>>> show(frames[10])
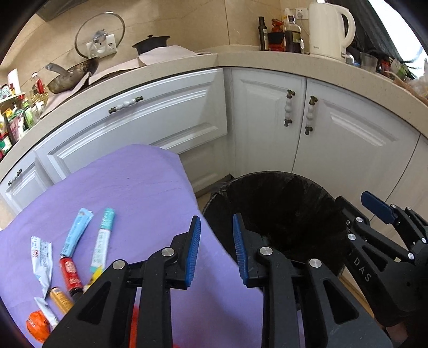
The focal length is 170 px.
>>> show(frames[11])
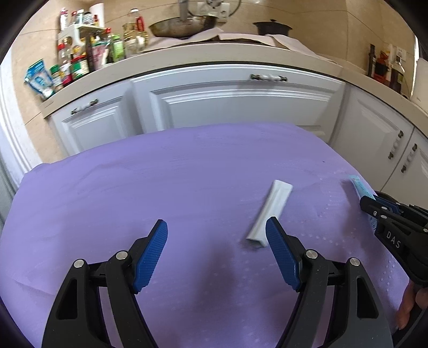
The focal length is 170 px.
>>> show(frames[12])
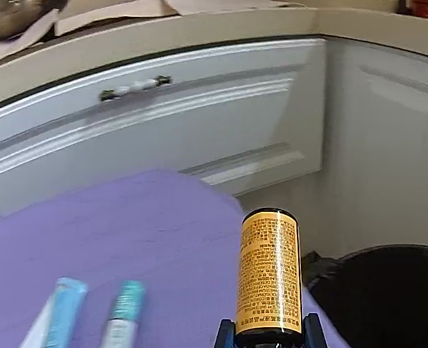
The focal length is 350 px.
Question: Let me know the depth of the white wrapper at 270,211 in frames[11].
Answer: Measured from the camera, the white wrapper at 270,211 in frames[11] is 16.0 centimetres away.

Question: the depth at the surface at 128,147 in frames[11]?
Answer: From where the picture was taken, the surface at 128,147 in frames[11] is about 26.2 centimetres away.

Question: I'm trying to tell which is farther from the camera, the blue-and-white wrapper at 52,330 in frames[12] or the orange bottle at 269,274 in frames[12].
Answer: Between the orange bottle at 269,274 in frames[12] and the blue-and-white wrapper at 52,330 in frames[12], the one that lies farther from the camera is the blue-and-white wrapper.

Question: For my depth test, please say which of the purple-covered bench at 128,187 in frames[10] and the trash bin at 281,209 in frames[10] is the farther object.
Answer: Depth comparison of the purple-covered bench at 128,187 in frames[10] and the trash bin at 281,209 in frames[10]: the farther is the trash bin.

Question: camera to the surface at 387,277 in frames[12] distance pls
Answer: The camera depth at the surface at 387,277 in frames[12] is 35.2 centimetres.

